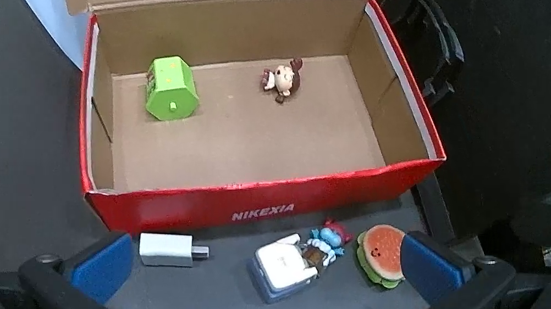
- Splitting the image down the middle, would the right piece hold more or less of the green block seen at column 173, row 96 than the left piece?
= less
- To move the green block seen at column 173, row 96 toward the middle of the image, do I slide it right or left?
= right
